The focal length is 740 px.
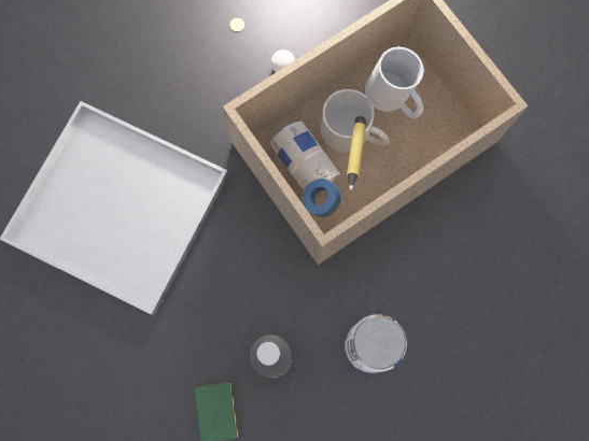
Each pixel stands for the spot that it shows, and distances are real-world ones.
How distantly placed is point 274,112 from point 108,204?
1.052 feet

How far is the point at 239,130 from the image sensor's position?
1.10m

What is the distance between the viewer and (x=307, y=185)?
117.5cm

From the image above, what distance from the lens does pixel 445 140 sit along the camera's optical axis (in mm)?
1273

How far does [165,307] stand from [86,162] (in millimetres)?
285

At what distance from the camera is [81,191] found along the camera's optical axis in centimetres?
125.1

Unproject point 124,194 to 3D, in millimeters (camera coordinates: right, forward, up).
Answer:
(-288, 1250, 45)

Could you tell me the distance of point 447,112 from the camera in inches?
50.54

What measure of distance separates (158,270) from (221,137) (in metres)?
0.25

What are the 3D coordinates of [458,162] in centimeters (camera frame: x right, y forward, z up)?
(26.5, 119.2, 9.3)

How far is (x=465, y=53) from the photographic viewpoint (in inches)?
45.50

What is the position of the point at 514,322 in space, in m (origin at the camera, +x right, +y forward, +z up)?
(0.360, 1.209, -0.167)

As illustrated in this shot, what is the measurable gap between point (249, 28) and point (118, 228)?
1.395 feet

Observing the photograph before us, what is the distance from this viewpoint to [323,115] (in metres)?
1.20

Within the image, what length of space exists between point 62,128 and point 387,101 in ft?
1.84

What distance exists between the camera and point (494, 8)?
1.33 metres

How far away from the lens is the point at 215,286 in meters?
1.22
